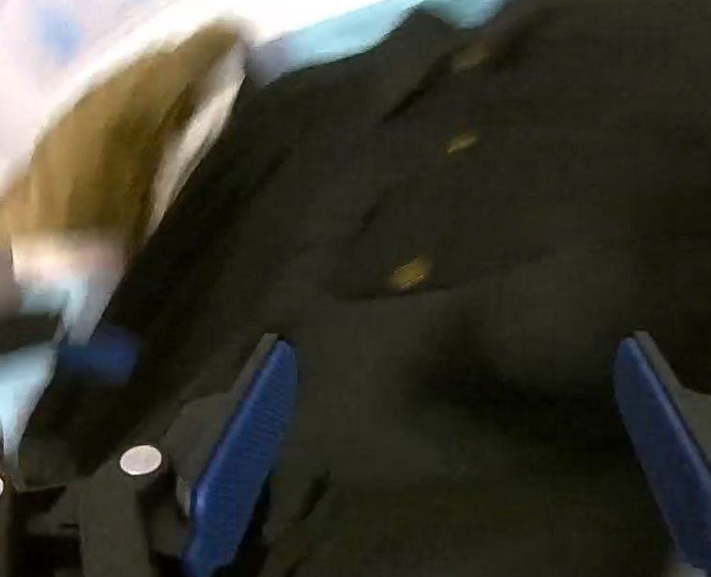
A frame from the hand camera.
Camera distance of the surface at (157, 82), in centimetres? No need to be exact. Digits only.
49
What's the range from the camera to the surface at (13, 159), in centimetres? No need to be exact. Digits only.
146
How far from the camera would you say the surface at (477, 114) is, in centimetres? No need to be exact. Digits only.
34
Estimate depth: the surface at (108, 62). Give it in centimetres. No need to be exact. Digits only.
80
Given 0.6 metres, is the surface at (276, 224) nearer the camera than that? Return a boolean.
true
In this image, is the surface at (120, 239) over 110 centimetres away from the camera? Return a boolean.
false
